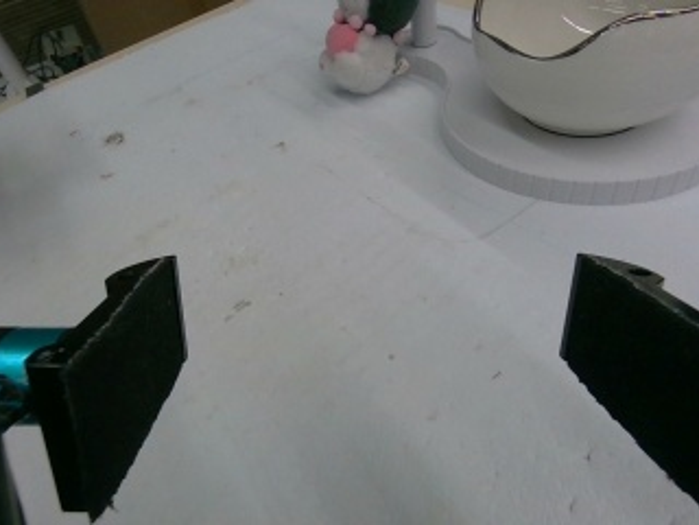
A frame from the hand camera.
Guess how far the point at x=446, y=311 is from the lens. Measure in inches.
About 9 in.

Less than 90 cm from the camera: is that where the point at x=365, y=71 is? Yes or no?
Yes

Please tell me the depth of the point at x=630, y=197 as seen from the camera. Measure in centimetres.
Around 25 cm.

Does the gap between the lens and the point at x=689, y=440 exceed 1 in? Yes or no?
Yes

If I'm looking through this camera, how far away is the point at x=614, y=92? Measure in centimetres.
The camera is 23 cm from the point at x=614, y=92.

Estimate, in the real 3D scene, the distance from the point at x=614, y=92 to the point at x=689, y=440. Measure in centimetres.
Estimated: 20 cm.

